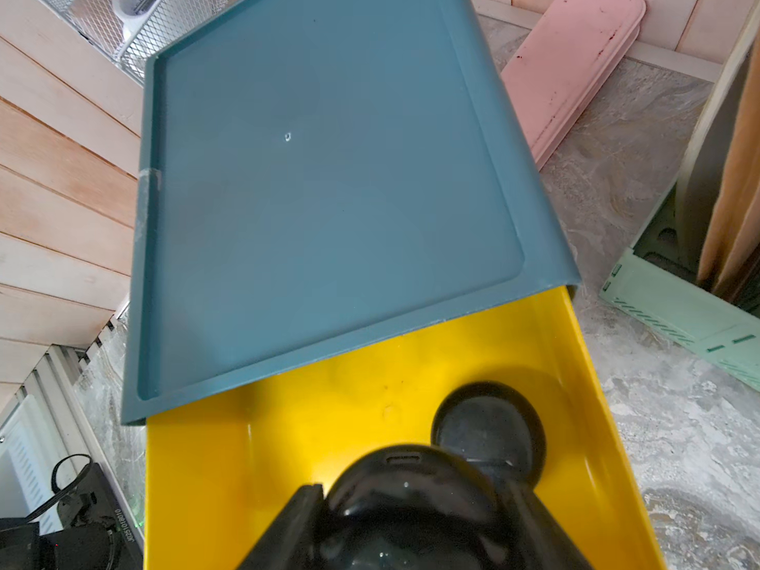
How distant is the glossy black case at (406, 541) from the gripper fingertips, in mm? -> about 21 millimetres
